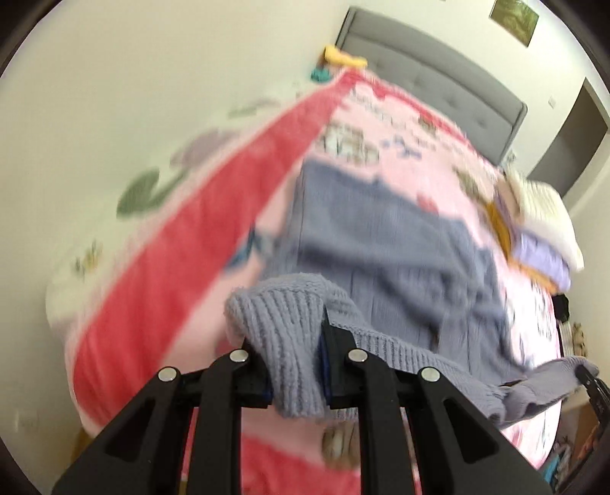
**Question:** Checking: how far is the headboard at (431, 76) from the cardigan at (385, 244)? Reply in plain English.
**Answer:** The Euclidean distance from the headboard at (431, 76) to the cardigan at (385, 244) measures 165.9cm.

**Question:** Estimate the distance between the camera and the spot at pixel (198, 328). Reply in plain English.
**Answer:** The spot at pixel (198, 328) has a depth from the camera of 25.9cm.

**Question:** Find the depth of the cardigan at (385, 244). Reply in plain English.
**Answer:** The cardigan at (385, 244) lies at roughly 35.0cm from the camera.

**Question:** Along the viewing direction, how far away is the headboard at (431, 76)? Reply in plain English.
**Answer:** From the lens, the headboard at (431, 76) is about 110.7cm away.

**Question:** How much distance separates the camera from the spot at pixel (366, 109)? Reply in plain English.
**Answer:** Relative to the camera, the spot at pixel (366, 109) sits at a depth of 86.6cm.

**Question:** From where this photo was taken, how far away is the spot at pixel (342, 228)? Reply in plain English.
**Answer:** The picture puts the spot at pixel (342, 228) at a depth of 37.3cm.

**Question:** how far is it the spot at pixel (184, 215) to the spot at pixel (366, 109)
Reply in plain English.
**Answer:** The Euclidean distance from the spot at pixel (184, 215) to the spot at pixel (366, 109) measures 91.6cm.

